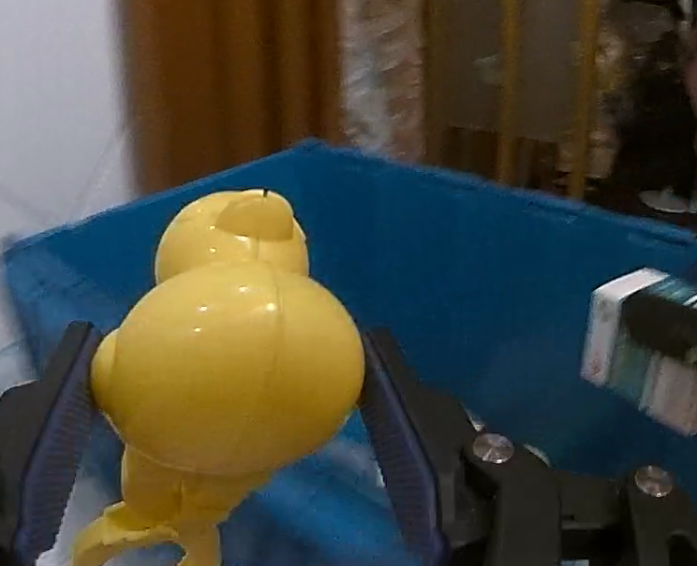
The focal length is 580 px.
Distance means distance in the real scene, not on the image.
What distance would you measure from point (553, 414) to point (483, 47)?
1147mm

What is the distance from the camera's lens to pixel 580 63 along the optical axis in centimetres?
129.4

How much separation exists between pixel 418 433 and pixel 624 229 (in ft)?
1.59

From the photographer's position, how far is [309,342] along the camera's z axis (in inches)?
3.87

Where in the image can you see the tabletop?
(0, 378)

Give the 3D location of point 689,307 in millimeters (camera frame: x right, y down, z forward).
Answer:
(100, 11, 147)

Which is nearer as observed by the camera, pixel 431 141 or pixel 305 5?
pixel 305 5

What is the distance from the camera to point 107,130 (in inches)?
33.18

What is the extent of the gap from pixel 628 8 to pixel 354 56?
9.694 feet

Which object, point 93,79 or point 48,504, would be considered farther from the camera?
point 93,79

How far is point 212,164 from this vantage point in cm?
91.7

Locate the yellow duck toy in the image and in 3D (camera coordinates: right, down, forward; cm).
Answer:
[226, 378], at (-1.9, 1.6, 9.2)

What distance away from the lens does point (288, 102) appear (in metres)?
1.00

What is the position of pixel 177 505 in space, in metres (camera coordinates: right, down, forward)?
(-0.037, 0.054, 0.125)

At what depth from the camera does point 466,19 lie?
4.683ft

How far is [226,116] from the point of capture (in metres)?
0.90

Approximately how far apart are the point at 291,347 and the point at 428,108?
1.52m

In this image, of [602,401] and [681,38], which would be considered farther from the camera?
[681,38]

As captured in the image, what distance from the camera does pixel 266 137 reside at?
992mm
